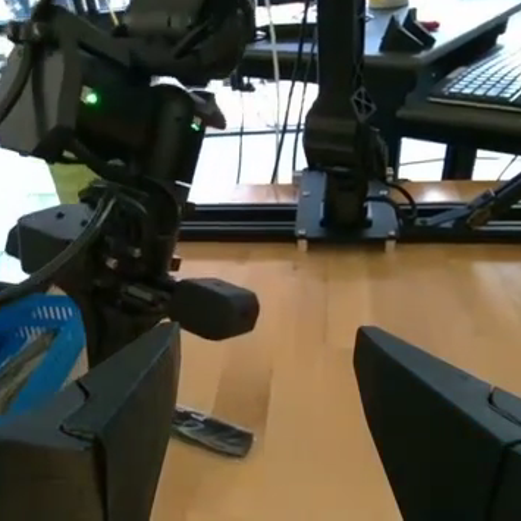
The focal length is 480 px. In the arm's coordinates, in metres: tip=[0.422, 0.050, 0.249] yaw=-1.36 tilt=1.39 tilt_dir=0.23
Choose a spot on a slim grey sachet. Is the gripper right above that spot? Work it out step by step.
Slim grey sachet: pixel (212, 432)
Spot straight below the gripper: below the image
Offset right in the image ≈ -0.043 m
Offset up in the image ≈ 0.180 m
Image right, in the arm's axes = (cos(yaw), sin(yaw)) = (cos(-1.36), sin(-1.36)) = (0.209, -0.978)
Image up, in the arm's axes = (-sin(yaw), cos(yaw)) = (0.978, 0.209)
Move = offset right × image right + offset up × image up = -0.043 × (0.209, -0.978) + 0.180 × (0.978, 0.209) = (0.167, 0.080) m
Goal = tip + move = (0.422, 0.050) + (0.167, 0.080) = (0.589, 0.130) m
Distance to move = √(0.167² + 0.080²) = 0.185 m
Lined up (within 0.02 m)? 0.185 ≥ 0.02, so no
